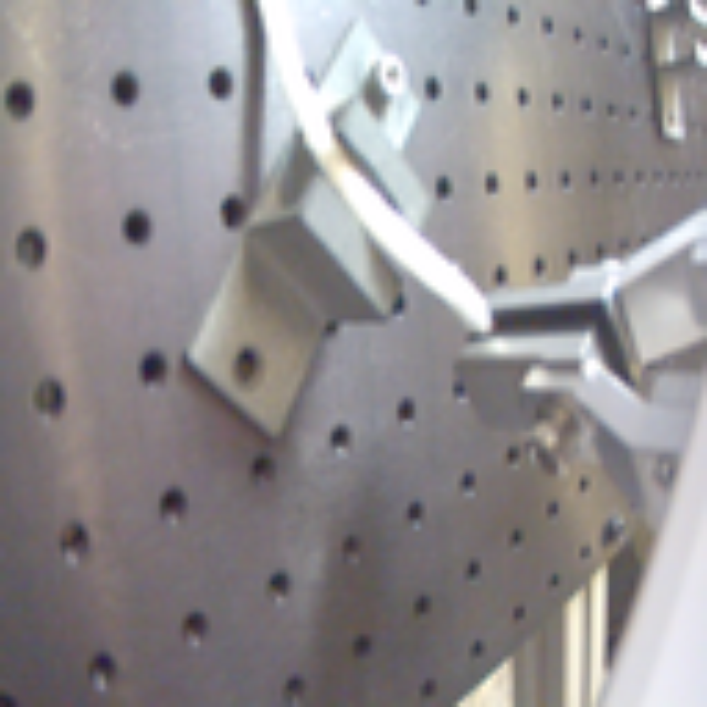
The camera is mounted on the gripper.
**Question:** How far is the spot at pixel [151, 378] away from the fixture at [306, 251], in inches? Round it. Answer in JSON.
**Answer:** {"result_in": 2}

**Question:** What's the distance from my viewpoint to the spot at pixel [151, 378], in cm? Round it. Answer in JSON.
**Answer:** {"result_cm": 14}

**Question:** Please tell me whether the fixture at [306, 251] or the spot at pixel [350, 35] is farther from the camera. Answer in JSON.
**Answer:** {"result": "spot at pixel [350, 35]"}

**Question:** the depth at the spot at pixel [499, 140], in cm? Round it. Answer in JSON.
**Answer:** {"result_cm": 20}

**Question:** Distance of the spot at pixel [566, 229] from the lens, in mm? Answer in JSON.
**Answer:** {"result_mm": 230}

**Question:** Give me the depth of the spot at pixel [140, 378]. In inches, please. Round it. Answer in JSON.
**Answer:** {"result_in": 5}

